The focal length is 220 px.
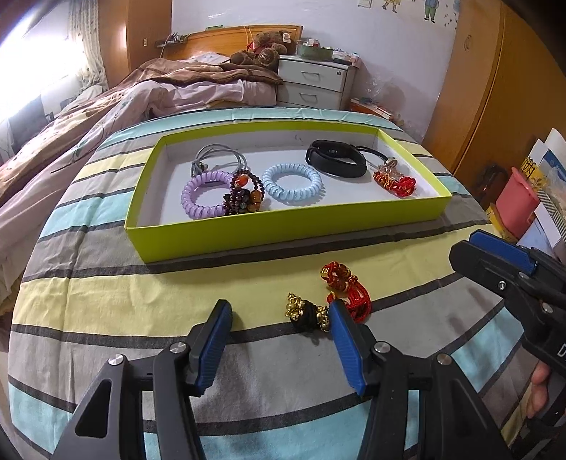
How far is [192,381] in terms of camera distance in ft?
0.193

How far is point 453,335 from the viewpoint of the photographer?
113 millimetres

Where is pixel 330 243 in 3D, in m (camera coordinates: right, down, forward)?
(0.035, 0.010, 0.161)

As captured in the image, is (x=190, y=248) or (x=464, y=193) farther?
(x=464, y=193)

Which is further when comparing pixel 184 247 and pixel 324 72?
pixel 324 72

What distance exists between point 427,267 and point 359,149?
18.4 centimetres

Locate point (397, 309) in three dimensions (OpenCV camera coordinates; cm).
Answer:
(7.8, 5.3, 12.8)

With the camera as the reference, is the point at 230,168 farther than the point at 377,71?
No

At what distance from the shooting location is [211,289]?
128 mm

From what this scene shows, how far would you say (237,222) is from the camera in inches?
5.01

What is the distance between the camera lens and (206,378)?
0.065 metres

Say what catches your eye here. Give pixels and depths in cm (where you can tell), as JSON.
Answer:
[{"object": "beaded bracelet", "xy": [246, 197]}, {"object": "lime-green tray", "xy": [284, 233], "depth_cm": 14.8}, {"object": "red knot bracelet", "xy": [396, 182]}, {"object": "blue coil tie", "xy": [293, 182]}, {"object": "red braided bracelet", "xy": [347, 288]}, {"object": "black-and-gold bell bracelet", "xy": [308, 312]}]

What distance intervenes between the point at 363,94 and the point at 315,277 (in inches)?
63.03

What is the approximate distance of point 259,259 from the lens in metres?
0.147

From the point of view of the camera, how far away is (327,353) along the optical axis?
10.8cm

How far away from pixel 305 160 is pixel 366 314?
0.548ft

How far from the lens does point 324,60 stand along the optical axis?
0.950 meters

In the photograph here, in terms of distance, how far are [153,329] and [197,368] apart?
0.204 ft
